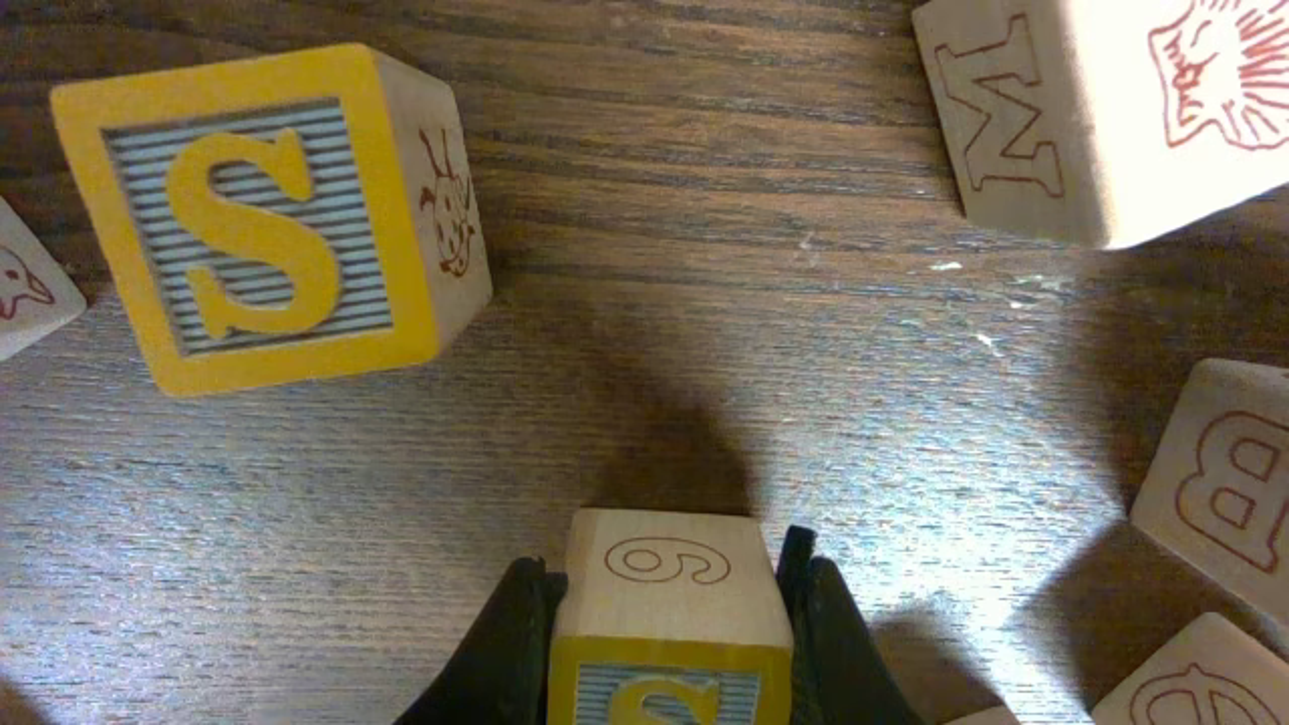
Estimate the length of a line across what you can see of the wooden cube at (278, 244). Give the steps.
Physical size ≈ 3.0 cm
Edge pixels: (252, 58), (298, 379)
Size in pixels = √((298 − 252)² + (379 − 58)²) = 324 px
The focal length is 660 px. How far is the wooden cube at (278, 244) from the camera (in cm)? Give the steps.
Distance from the camera = focal length × physical size ÷ size in pixels = 660 × 3.0 ÷ 324 = 6.1 cm
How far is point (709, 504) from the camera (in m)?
0.11
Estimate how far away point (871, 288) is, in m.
0.10
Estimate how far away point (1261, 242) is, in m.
0.10
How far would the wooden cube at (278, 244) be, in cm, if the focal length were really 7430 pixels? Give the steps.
Distance from the camera = focal length × physical size ÷ size in pixels = 7430 × 3.0 ÷ 324 = 68.8 cm
